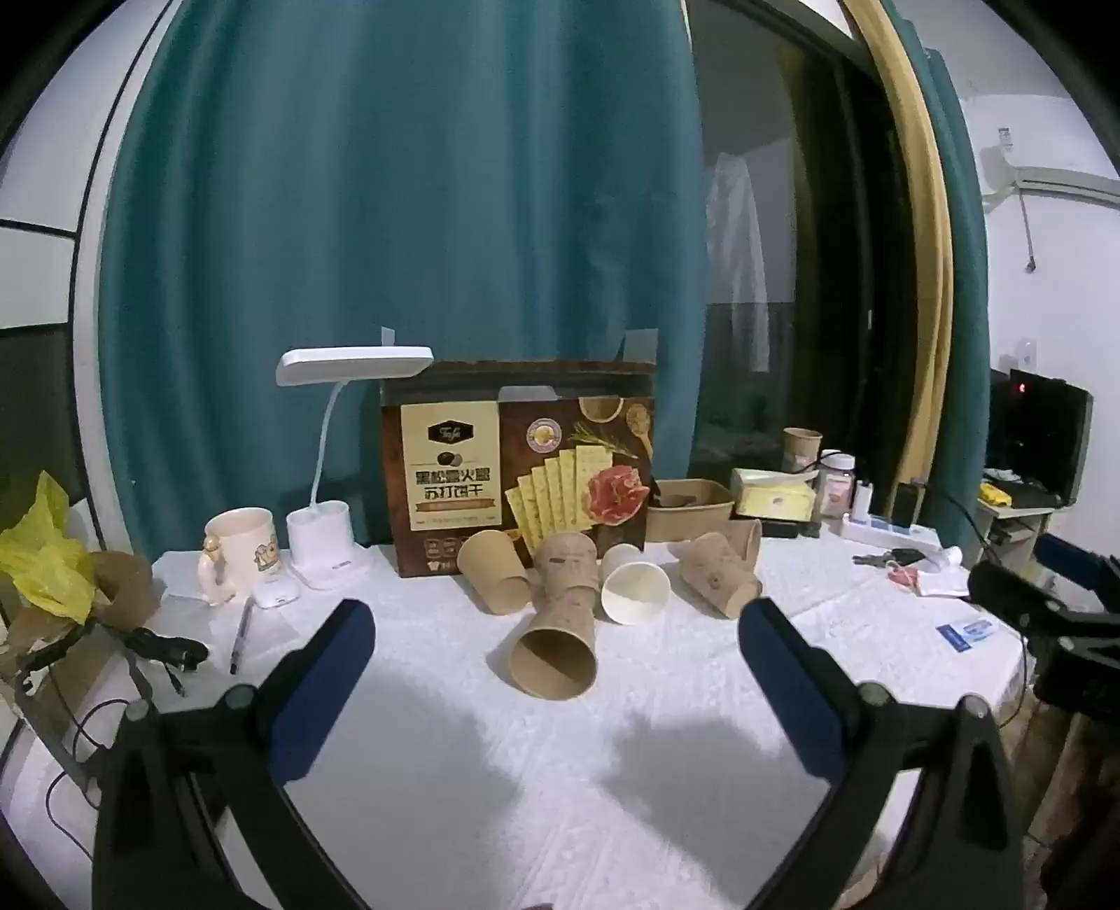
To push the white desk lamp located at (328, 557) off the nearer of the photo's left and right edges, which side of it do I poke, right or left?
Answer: right
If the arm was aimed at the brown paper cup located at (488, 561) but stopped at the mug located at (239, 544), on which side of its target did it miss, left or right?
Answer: left
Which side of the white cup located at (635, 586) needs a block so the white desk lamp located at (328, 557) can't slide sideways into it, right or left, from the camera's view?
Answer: left
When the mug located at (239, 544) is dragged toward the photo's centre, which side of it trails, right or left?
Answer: left
